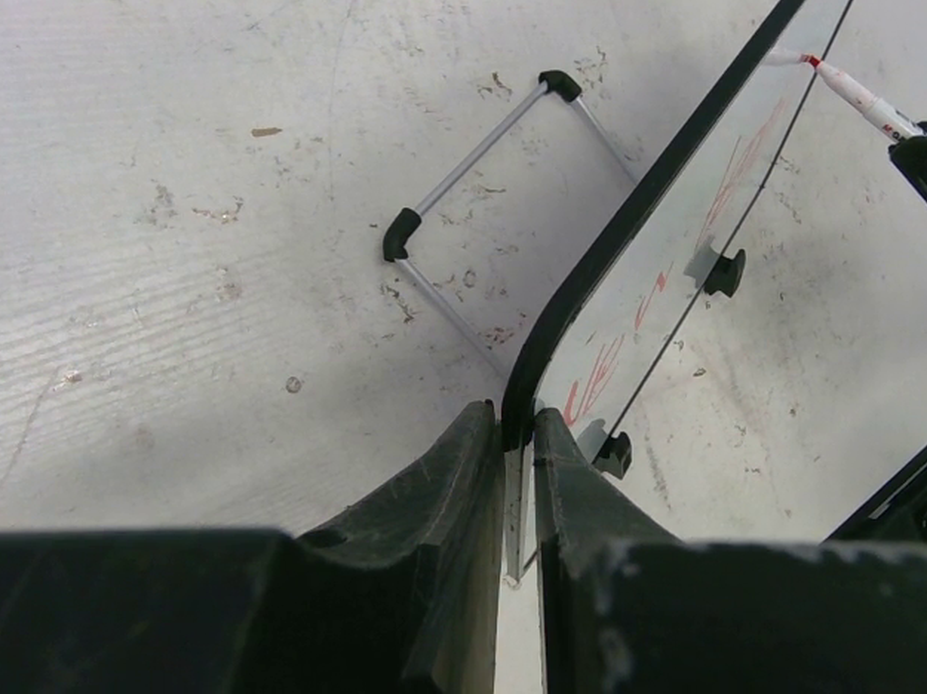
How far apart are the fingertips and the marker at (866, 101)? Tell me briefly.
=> The Euclidean distance from the gripper fingertips to the marker at (866, 101) is 22.8 cm.
